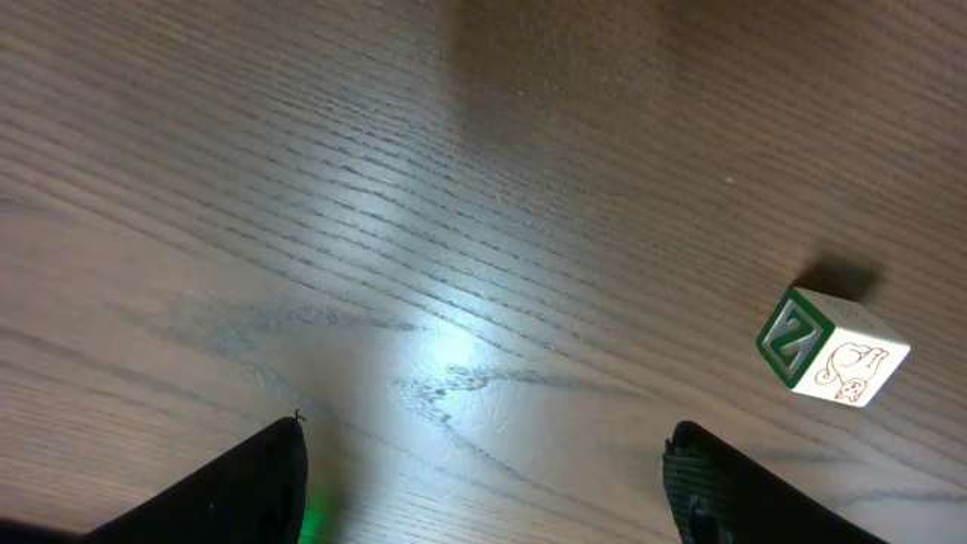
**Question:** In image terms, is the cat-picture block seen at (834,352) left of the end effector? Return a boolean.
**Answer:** false

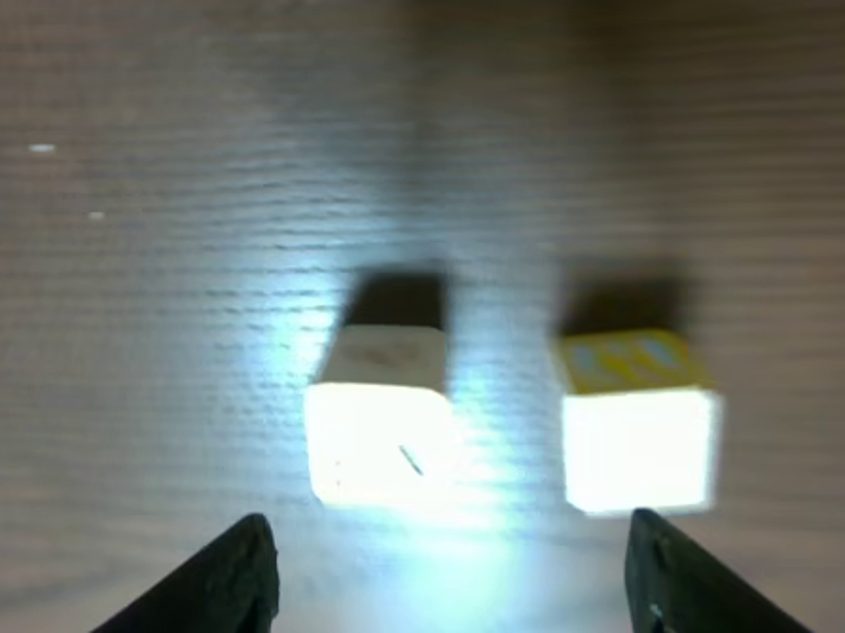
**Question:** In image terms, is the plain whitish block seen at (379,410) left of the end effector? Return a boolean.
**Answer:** true

